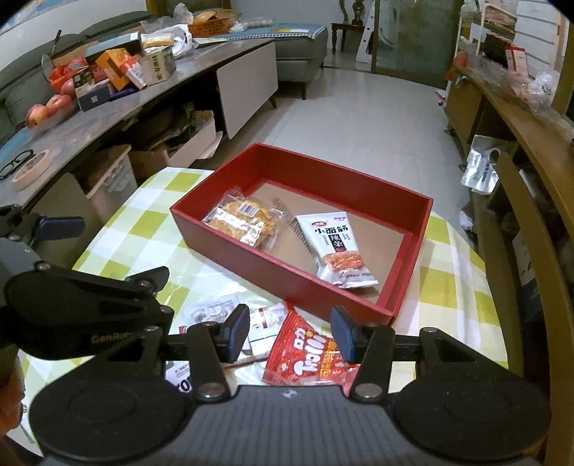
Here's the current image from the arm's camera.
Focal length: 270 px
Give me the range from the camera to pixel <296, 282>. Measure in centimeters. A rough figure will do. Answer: 25 centimeters.
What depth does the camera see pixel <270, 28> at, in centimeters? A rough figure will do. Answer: 118 centimeters.
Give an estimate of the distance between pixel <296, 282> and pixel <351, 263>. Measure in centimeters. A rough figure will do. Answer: 7 centimeters.
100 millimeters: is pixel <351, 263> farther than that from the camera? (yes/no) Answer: Yes.
